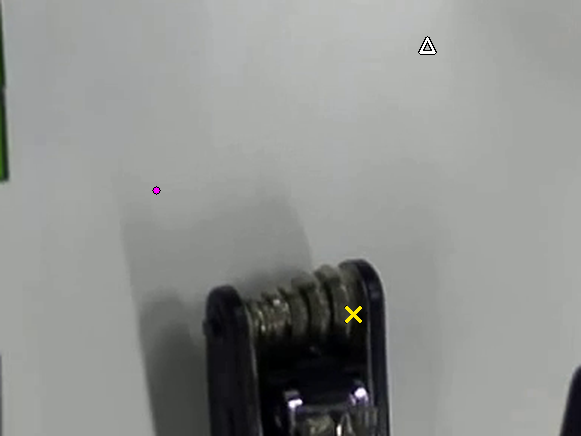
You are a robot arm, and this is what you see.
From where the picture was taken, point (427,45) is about 29 cm away.
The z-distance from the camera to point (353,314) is 27 cm.
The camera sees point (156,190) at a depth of 27 cm.
